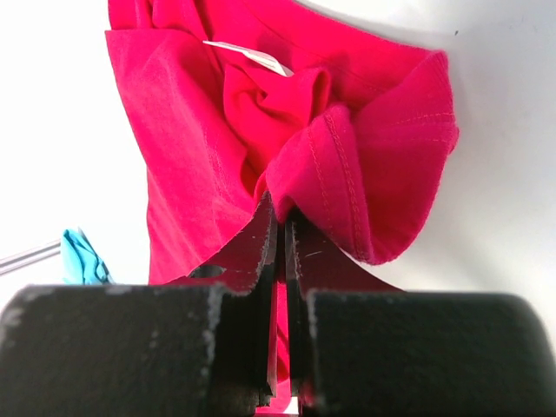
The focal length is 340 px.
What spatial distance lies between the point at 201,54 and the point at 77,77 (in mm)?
252

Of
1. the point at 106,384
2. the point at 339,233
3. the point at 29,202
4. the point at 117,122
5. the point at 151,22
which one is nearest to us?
the point at 106,384

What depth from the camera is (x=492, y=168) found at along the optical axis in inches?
4.54

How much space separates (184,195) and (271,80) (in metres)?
0.125

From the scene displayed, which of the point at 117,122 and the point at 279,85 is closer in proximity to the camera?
the point at 279,85

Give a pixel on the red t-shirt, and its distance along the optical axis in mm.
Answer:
(201, 114), 179 mm

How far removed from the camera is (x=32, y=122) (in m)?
0.543

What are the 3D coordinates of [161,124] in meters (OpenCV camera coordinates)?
(-0.082, -0.058, 0.229)

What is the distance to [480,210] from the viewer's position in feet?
0.402

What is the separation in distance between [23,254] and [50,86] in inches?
25.49

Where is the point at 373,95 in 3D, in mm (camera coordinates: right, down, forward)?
(36, -44, 131)

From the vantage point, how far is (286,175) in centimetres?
11.6

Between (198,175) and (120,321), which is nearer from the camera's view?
(120,321)

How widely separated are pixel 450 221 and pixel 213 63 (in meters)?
0.141

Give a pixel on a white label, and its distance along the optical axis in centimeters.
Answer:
(248, 54), 15.6 centimeters

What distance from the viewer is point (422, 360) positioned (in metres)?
0.030

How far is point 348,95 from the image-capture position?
13.7 centimetres

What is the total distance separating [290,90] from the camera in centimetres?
14.6

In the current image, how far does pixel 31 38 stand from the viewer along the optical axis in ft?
1.300
